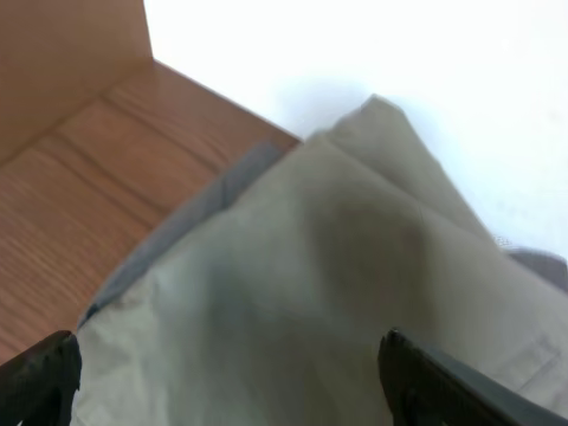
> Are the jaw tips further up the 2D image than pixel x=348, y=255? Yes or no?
No.
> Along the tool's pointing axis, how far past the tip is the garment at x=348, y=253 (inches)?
In the pointing direction, the distance still to close between the jaws and the garment at x=348, y=253 is 5.3 in.
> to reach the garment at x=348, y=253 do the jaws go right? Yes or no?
yes
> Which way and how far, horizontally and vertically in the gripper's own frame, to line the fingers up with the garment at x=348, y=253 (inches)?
To center the garment at x=348, y=253 on the tool axis, the gripper moves 2.9 in to the right and 2.2 in down.
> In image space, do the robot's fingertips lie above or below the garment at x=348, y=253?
In the image, the robot's fingertips are below the garment at x=348, y=253.
